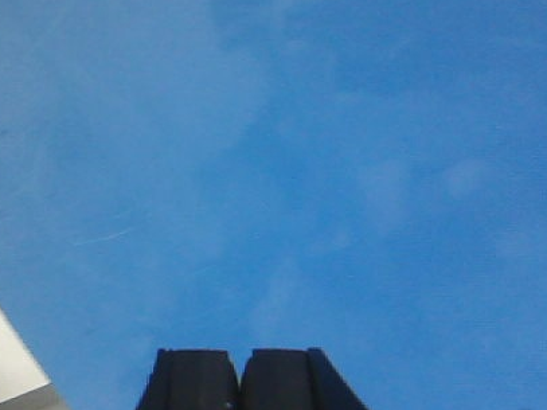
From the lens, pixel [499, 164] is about 24.4 centimetres away.
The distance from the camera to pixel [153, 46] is 23.9 centimetres.
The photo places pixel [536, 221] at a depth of 24.4 centimetres.
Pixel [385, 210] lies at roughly 24.5 centimetres from the camera.
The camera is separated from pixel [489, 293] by 24.2 centimetres.
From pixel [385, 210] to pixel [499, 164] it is 4.3 centimetres.
